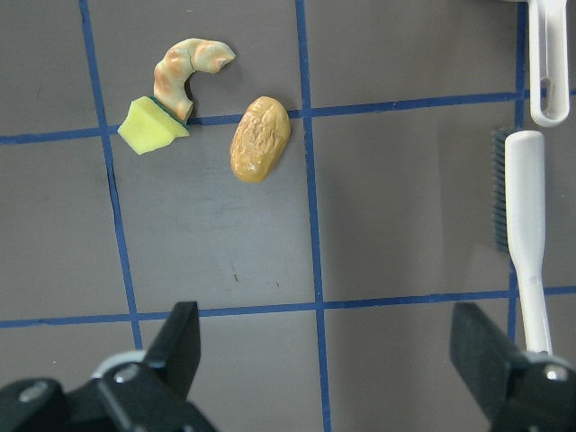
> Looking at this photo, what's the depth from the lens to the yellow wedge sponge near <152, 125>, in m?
Approx. 0.437 meters.
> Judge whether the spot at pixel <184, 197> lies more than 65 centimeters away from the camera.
No.
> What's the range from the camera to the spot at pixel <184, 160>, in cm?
Approx. 49.0 centimeters.
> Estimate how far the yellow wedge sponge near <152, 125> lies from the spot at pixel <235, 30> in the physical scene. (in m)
Approx. 0.141 meters.
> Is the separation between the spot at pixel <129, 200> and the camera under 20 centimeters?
No.
